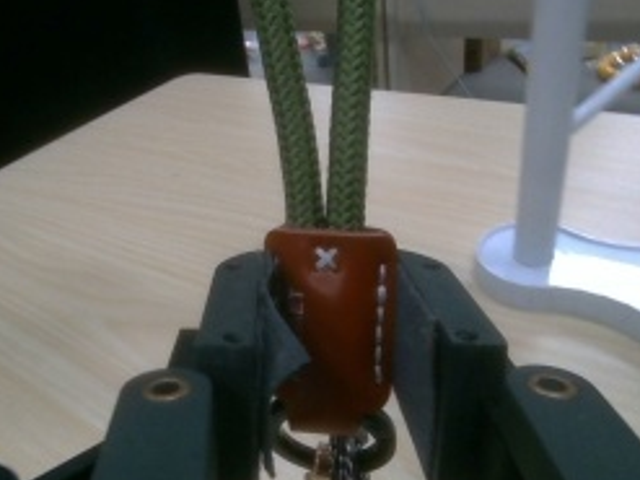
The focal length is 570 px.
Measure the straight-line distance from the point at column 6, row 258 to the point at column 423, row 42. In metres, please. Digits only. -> 1.81
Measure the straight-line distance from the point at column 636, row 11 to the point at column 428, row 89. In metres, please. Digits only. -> 0.79
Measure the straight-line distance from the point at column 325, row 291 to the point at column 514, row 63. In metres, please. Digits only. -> 2.45
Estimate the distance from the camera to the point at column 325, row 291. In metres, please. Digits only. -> 0.09
